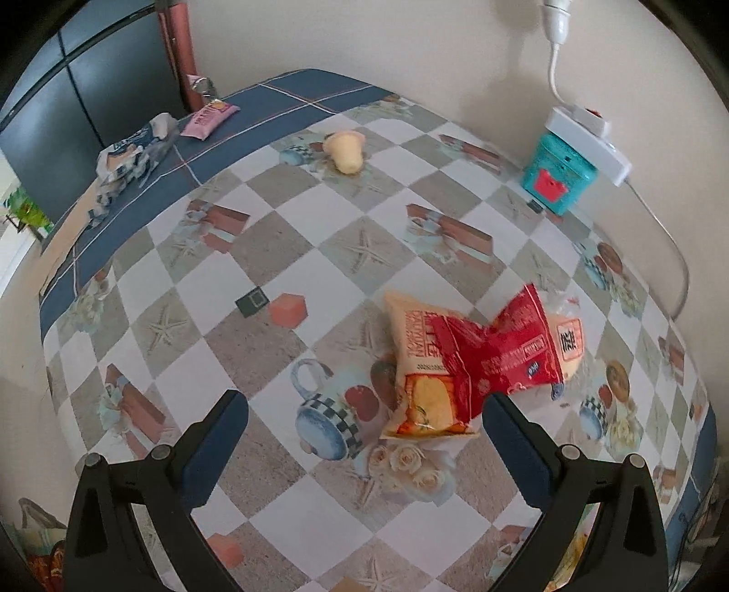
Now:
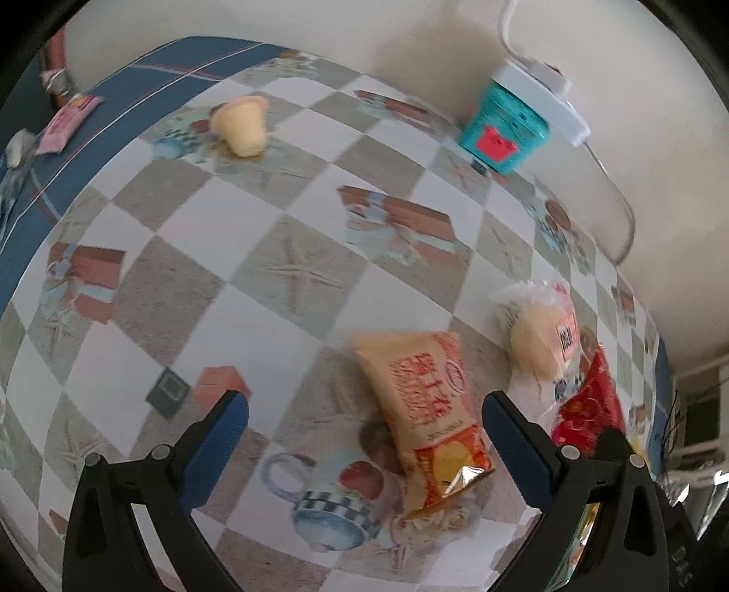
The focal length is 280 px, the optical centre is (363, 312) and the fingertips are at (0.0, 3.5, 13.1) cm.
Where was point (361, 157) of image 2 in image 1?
[431, 185]
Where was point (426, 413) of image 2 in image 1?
[421, 349]
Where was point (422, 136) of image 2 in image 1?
[488, 175]
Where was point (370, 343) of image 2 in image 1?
[398, 297]
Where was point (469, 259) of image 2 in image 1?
[501, 270]
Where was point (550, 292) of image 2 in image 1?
[562, 301]
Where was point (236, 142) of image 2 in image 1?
[339, 162]
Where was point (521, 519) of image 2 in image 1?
[496, 521]
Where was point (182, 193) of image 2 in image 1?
[297, 189]
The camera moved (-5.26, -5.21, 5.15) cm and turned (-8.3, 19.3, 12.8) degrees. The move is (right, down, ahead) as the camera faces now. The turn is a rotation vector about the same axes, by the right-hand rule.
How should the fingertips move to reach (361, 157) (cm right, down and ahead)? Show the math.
Same point in image 1: (431, 185)
Lens distortion: too large to triangulate
Estimated depth ≈ 20.9 cm
Right of the camera ≈ -0.2 cm
Down from the camera ≈ -13.0 cm
From the fingertips = (right, down, depth) - fingertips = (-0.2, -13.0, 20.9) - (0.0, 3.5, 13.1) = (-0.2, -16.5, 7.8) cm
If I closed now, would that point be between the fingertips? no
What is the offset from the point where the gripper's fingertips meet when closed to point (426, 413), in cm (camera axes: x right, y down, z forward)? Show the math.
Same point in image 1: (421, 349)
Lens distortion: small
Without the rotation = (421, 349) rotated by (8.3, -19.3, -12.8) degrees = (328, 305)
Parallax in y = 305 - 413 = -108 px
Pixels from centre = 305 - 312 = -7 px
Depth = (focal length * move down - pixels from centre * move ahead) / parallax = (280 * (-5.21) - (-7) * 5.15) / (-108) = (-1458.8 - (-36.05)) / (-108) = -1422.75 / (-108) = 13.2 cm
Right of the camera ≈ 3.1 cm
Down from the camera ≈ 5.0 cm
From the fingertips = (right, down, depth) - fingertips = (3.1, 5.0, 13.2) - (0.0, 3.5, 13.1) = (3.1, 1.5, 0.1) cm
If I closed now, would that point be between the fingertips? maybe
